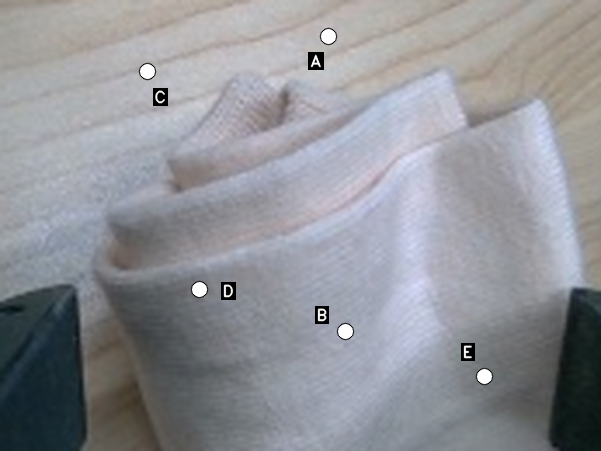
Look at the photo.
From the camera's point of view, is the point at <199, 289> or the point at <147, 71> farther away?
The point at <147, 71>
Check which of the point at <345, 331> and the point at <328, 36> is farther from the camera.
The point at <328, 36>
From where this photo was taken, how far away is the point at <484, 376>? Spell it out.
Four inches
